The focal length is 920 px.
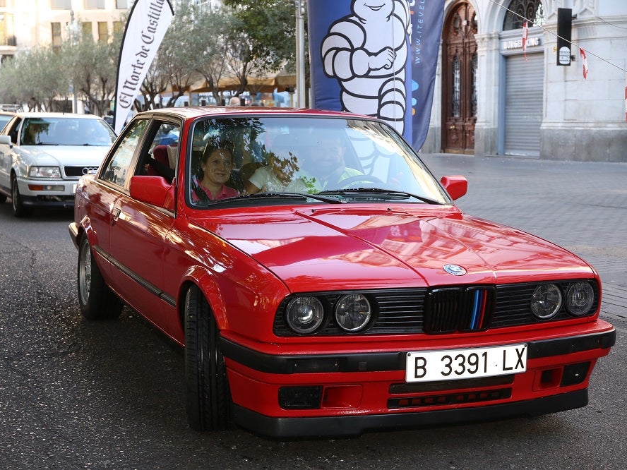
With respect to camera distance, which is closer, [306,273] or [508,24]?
[306,273]

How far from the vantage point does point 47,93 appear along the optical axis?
56763mm

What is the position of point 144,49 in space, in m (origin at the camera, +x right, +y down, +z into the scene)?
(-2.95, -3.24, 16.05)

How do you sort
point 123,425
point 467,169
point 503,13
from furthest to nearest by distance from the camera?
point 503,13
point 467,169
point 123,425

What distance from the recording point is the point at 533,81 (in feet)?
85.7

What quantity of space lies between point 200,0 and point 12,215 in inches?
1570

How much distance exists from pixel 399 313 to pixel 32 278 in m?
5.23

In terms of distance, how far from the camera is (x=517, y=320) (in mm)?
3636

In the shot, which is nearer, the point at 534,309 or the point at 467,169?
the point at 534,309

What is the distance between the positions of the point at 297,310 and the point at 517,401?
0.97 meters

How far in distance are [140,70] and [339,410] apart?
531 inches

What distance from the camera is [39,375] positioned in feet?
16.1

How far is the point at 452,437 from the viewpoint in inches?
155

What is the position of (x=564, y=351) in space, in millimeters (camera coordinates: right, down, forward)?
(1002, 466, 3673)

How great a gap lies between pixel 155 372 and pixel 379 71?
15.9 ft

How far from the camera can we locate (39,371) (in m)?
4.99

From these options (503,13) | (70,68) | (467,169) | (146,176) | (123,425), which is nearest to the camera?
(123,425)

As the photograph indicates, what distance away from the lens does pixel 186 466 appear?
11.7 feet

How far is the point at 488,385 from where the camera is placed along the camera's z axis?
3.55m

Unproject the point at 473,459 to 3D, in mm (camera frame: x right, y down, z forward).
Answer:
(638, 895, 3673)

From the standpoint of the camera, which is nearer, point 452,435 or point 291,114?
point 452,435

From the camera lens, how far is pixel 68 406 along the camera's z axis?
172 inches

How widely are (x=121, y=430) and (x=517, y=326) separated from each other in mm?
1757
